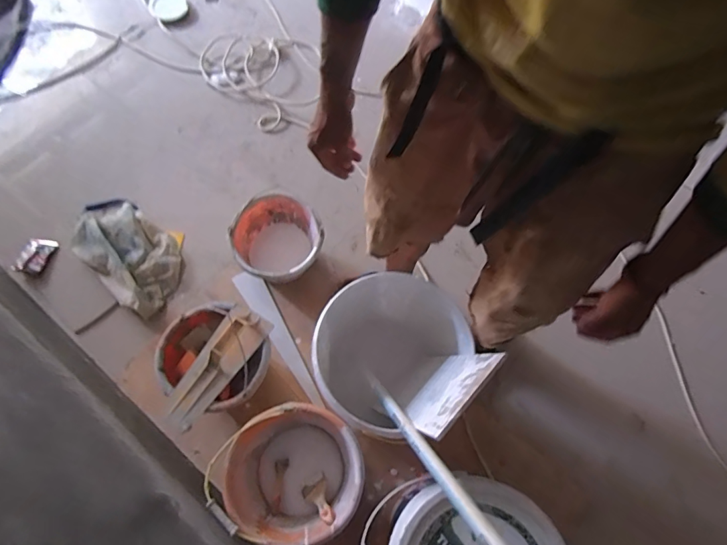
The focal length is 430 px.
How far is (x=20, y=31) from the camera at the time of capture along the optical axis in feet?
5.107

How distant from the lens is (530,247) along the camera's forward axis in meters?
0.554

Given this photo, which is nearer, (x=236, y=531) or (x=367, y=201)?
(x=367, y=201)

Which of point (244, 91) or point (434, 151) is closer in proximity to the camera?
point (434, 151)

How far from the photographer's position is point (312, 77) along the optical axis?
1.485m

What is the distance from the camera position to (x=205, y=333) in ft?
3.456

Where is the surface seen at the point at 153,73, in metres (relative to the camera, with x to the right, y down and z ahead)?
(-0.730, -0.691, 1.490)

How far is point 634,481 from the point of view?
3.542 feet

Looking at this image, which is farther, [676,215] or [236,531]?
[236,531]

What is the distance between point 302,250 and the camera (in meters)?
1.244

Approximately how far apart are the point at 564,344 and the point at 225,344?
2.935 ft

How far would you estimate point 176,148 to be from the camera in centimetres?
139.6

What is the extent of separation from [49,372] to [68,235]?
0.535 metres

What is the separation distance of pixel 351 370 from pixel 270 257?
390 millimetres

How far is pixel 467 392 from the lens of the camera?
2.198 ft

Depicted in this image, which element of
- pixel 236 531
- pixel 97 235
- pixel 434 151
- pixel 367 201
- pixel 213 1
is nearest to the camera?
pixel 434 151

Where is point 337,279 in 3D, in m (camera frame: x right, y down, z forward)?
(-0.075, 0.021, 1.263)

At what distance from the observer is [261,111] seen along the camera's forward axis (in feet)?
4.686

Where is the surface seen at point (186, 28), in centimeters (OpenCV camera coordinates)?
(-64.5, -88.9, 156.3)

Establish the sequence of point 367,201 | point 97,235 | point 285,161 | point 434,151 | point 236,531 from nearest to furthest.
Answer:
point 434,151, point 367,201, point 236,531, point 97,235, point 285,161

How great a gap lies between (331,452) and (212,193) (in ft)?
2.742

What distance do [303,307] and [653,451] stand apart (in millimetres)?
993

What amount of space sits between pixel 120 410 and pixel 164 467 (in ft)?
0.695
